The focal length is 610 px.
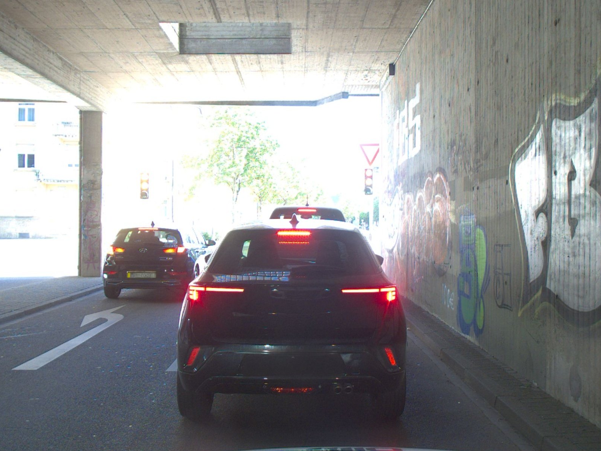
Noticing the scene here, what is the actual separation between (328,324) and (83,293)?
9.25 metres

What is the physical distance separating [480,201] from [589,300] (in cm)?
276

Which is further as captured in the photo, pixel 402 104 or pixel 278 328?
pixel 402 104

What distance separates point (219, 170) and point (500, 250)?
48705 millimetres

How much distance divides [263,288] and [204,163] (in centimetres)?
5302

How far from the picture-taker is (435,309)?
9675 mm

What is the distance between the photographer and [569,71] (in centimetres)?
485

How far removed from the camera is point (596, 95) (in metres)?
4.45

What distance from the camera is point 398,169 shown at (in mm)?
13192

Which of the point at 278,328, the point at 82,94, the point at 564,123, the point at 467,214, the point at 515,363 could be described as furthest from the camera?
the point at 82,94

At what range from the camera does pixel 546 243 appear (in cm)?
536

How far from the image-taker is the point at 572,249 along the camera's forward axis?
15.9ft

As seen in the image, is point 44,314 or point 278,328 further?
point 44,314

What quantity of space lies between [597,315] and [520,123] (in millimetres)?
2236

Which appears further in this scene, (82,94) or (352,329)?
(82,94)

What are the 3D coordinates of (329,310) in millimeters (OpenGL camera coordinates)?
(204, -574, -4282)

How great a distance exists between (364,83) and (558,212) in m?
10.9

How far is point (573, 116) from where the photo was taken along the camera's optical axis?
485cm

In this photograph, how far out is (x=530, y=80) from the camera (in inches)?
222

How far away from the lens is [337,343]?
4.30m

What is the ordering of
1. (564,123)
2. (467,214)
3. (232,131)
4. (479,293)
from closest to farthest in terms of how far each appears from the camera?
(564,123) < (479,293) < (467,214) < (232,131)

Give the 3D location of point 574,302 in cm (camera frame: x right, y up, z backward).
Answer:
(219, -59, -477)

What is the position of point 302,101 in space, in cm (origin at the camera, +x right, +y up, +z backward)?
(5, 343, -1759)
